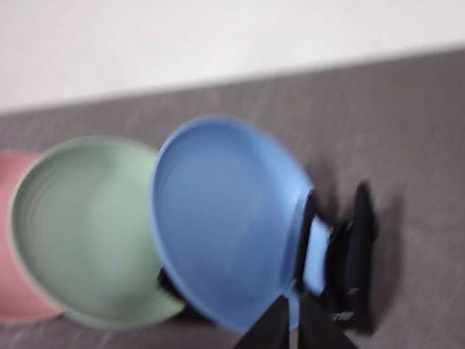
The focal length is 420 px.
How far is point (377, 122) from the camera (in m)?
0.55
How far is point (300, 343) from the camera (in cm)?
11.1
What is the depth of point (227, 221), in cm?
37.3
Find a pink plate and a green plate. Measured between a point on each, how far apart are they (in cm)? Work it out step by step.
Pink plate: at (17, 303), depth: about 44.3 cm
Green plate: at (79, 235), depth: about 41.2 cm
Difference in the image plane: about 11.0 cm
Depth difference = 44.3 - 41.2 = 3.1 cm
Straight-line distance = sqrt(difference in the image plane^2 + depth difference^2) = sqrt(11.0^2 + 3.1^2) = 11.4 cm
